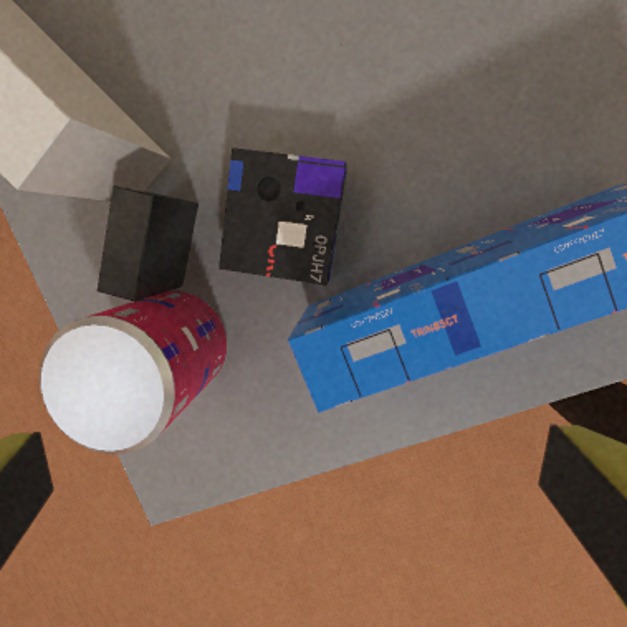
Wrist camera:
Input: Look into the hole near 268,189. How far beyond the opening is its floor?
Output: 6 millimeters.
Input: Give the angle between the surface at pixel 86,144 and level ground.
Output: 90 degrees.
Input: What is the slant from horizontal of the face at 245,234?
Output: 0 degrees.
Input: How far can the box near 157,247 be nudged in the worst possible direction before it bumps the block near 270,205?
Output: 29 millimeters.
